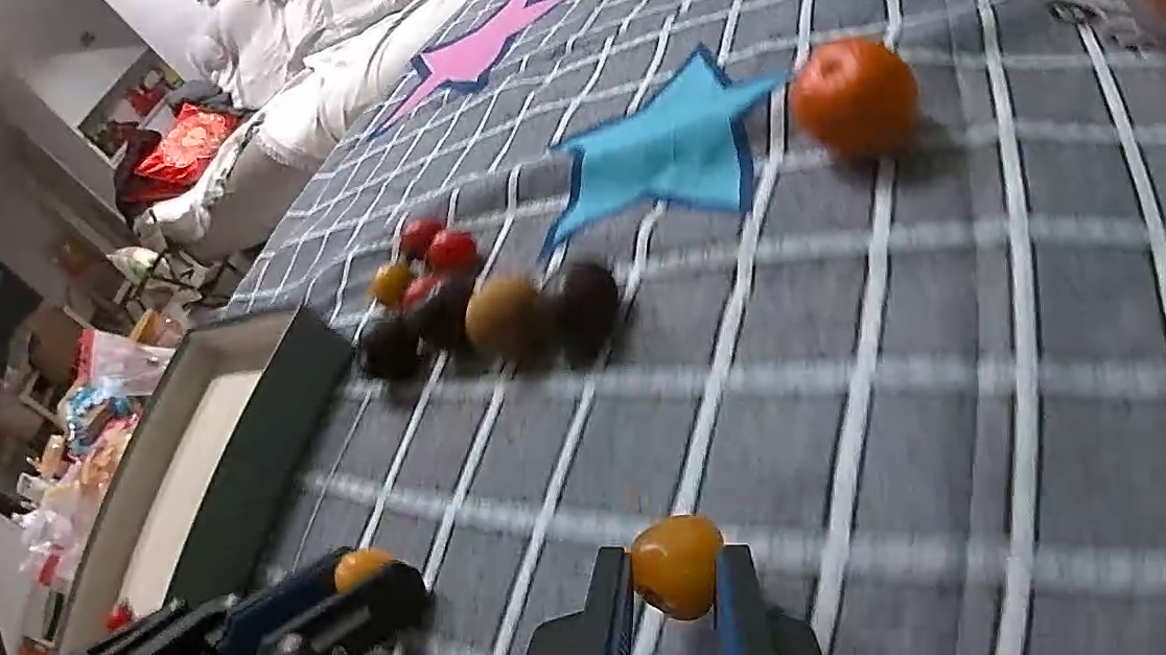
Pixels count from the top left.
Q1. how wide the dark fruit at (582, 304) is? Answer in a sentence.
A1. Width-wise, the dark fruit at (582, 304) comes in at 0.02m.

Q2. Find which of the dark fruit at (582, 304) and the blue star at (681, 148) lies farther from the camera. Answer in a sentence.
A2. Of the dark fruit at (582, 304) and the blue star at (681, 148), the more remote from the camera is the blue star.

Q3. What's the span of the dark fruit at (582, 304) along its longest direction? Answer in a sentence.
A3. Based on the photo, the length of the dark fruit at (582, 304) is estimated at 0.03m.

